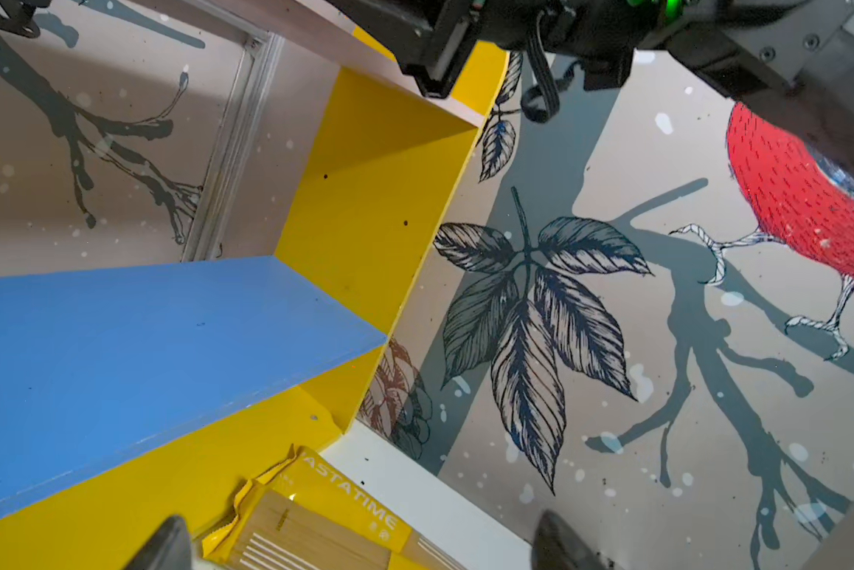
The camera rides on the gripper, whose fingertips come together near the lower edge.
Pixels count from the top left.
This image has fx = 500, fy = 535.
[request] fingertips to the yellow spaghetti pack near 329,562, forward component along the gripper's pointing direction only in m?
[reply] roughly 0.214 m
[request] Which side of the fingers is the yellow spaghetti pack near 329,562 on, and how far over in m?
[reply] left: 0.022 m
